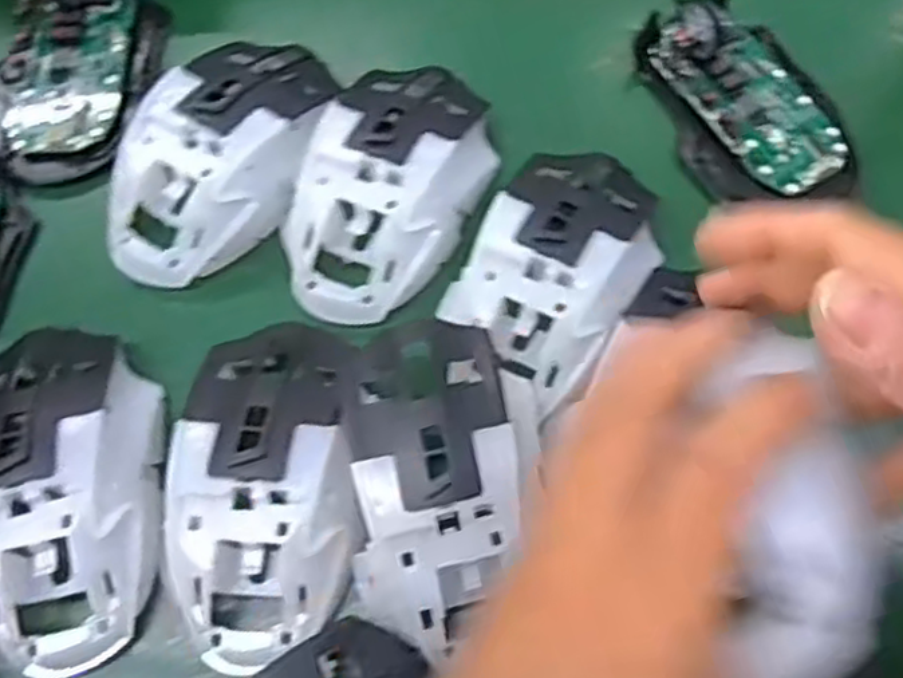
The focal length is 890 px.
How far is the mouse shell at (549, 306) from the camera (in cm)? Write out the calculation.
Edge pixels: (633, 177), (502, 375)
Actual size: about 8.9 cm
Size in the image = sqrt((633 - 502)^2 + (375 - 177)^2) = 237 px
Distance from the camera = focal length * actual size / size in the image = 890 * 8.9 / 237 = 33.4 cm
